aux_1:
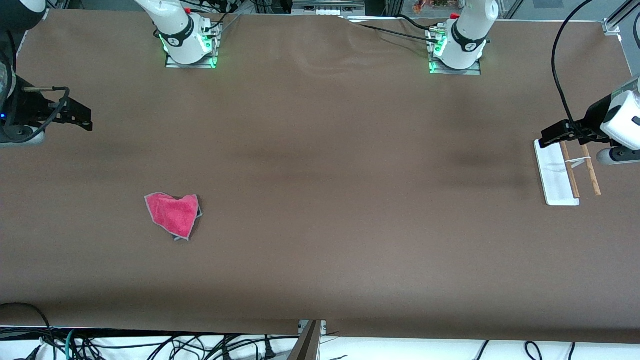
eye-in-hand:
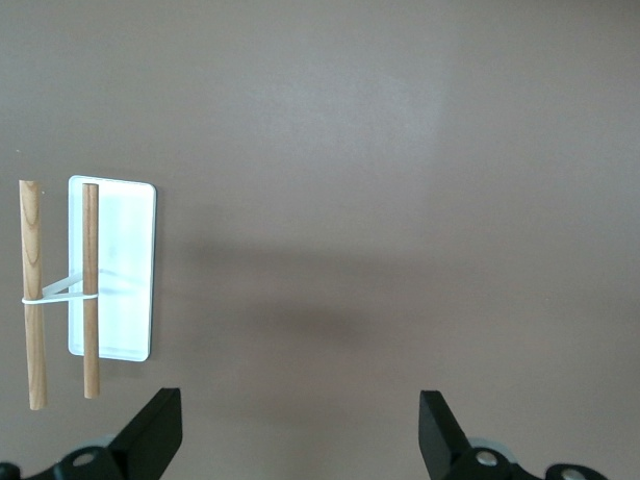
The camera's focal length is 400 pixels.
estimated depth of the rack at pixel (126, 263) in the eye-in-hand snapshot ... 20.9 inches
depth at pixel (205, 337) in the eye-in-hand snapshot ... 22.1 inches
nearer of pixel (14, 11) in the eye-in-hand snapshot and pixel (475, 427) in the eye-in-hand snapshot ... pixel (14, 11) in the eye-in-hand snapshot
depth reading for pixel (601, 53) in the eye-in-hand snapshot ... 19.2 inches
